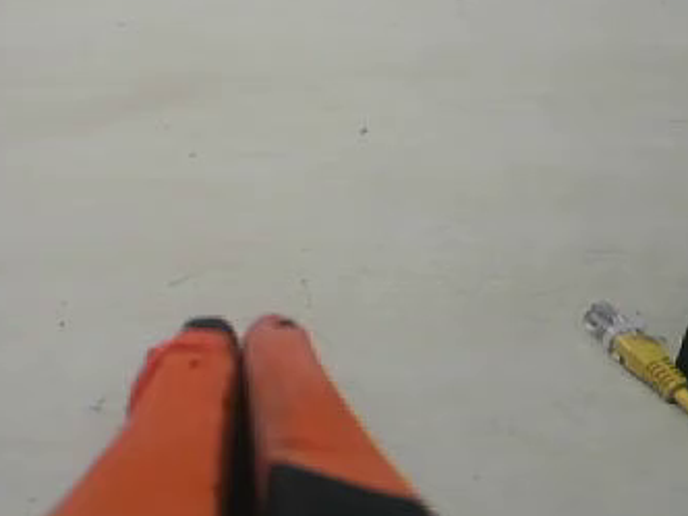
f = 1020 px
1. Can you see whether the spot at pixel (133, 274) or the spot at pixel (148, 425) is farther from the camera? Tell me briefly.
Probably the spot at pixel (133, 274).
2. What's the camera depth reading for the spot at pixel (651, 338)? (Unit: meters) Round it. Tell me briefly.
Maybe 0.40 m.
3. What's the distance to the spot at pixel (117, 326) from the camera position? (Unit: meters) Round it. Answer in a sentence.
The spot at pixel (117, 326) sits about 0.38 m away.
